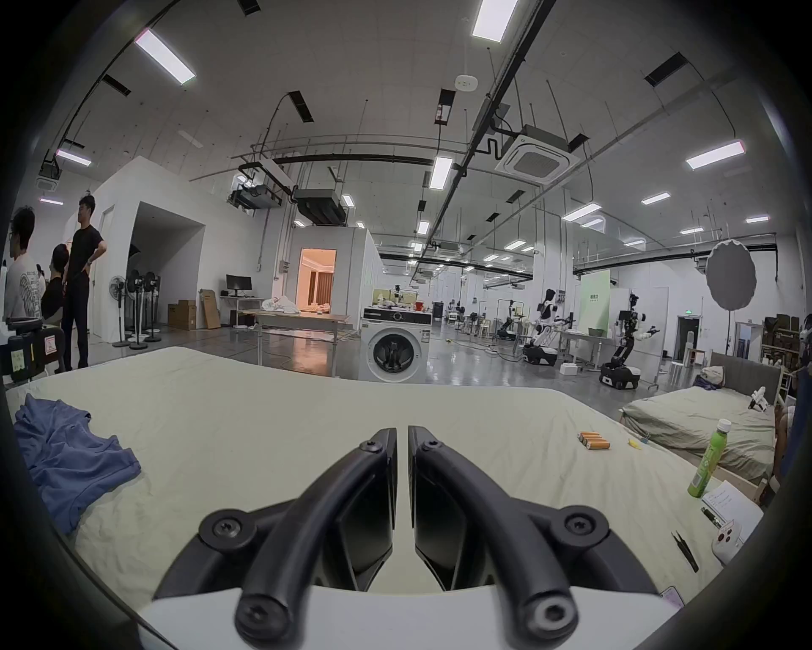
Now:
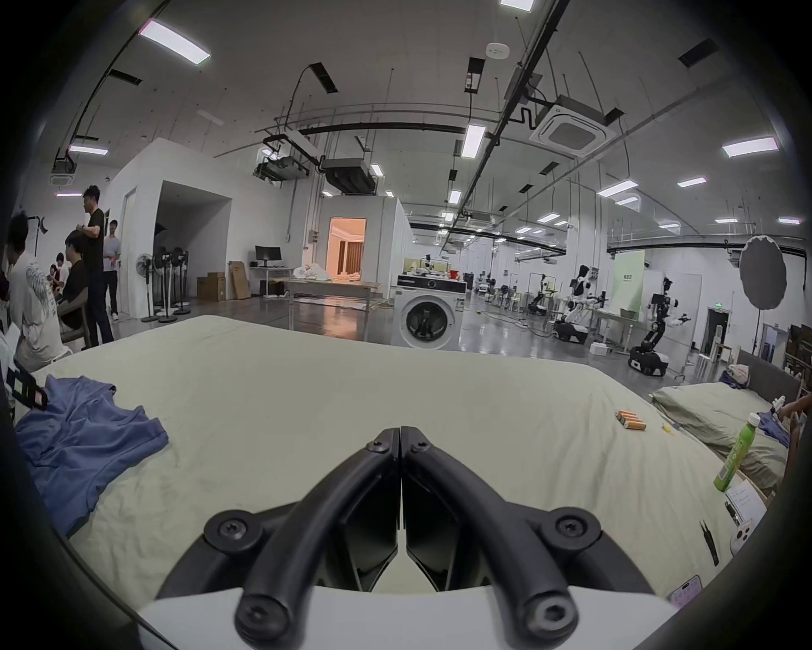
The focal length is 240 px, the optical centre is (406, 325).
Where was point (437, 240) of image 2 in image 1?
[407, 270]
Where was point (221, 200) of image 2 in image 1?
[195, 226]
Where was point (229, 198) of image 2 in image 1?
[202, 224]
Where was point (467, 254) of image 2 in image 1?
[436, 283]
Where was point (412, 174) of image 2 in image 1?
[382, 205]
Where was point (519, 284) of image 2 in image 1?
[488, 310]
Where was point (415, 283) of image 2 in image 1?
[382, 316]
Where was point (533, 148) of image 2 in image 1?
[499, 177]
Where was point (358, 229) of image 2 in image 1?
[328, 259]
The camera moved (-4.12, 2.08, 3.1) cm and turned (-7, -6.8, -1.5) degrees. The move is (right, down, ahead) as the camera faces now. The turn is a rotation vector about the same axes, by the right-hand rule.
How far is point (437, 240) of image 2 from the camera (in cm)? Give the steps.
In image 1: (407, 270)
Lens distortion: small
Corrected for the turn = (407, 270) rotated by (7, 6.8, 1.5) degrees = (438, 238)
Shift in y = 238 - 240 = -2 px, too small to triangulate
Depth ≈ 797.5 cm
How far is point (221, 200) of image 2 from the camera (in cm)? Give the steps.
In image 1: (195, 226)
Lens distortion: too large to triangulate
Depth ≈ 395.7 cm
